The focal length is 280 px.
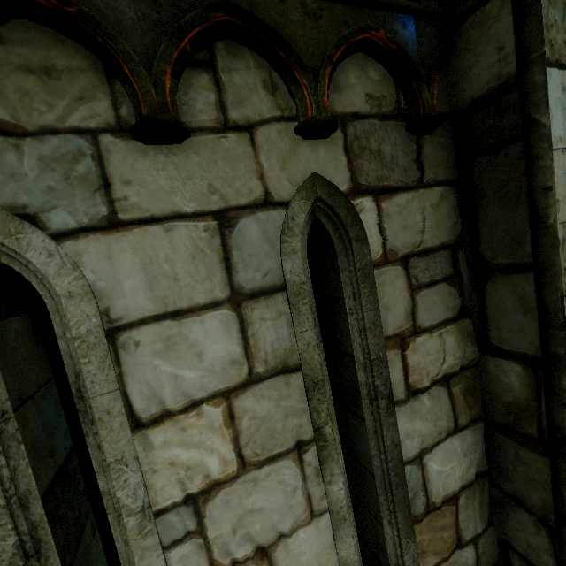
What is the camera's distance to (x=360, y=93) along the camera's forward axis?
1121 millimetres

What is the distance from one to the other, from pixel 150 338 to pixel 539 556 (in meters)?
2.01

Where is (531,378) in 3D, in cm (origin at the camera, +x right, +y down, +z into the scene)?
(107, 41, 121)

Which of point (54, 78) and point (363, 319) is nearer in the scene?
point (54, 78)

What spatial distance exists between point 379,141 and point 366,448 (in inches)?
52.3

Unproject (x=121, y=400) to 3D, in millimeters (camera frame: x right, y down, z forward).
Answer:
(-472, 343, 828)

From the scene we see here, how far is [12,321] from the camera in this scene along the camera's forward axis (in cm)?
87

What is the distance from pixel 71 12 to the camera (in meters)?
0.72

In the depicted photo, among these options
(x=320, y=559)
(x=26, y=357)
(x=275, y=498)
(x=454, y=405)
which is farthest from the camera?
(x=454, y=405)

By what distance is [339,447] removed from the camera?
1178 millimetres

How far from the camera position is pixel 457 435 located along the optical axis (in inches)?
54.6

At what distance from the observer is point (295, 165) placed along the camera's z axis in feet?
3.37

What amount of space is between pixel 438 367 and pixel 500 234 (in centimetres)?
65

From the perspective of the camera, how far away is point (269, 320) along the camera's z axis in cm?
100

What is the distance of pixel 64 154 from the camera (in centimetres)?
77

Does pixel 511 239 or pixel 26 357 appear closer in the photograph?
pixel 26 357

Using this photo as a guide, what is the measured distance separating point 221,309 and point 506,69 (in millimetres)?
1394

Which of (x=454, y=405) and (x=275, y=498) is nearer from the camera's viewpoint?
(x=275, y=498)

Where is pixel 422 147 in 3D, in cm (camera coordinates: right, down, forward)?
(61, -60, 125)

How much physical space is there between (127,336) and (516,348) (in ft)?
5.07

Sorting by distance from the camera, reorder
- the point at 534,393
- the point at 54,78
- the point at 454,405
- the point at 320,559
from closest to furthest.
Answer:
1. the point at 54,78
2. the point at 320,559
3. the point at 534,393
4. the point at 454,405

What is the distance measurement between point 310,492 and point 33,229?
4.14 ft

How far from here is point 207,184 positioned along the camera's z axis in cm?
91
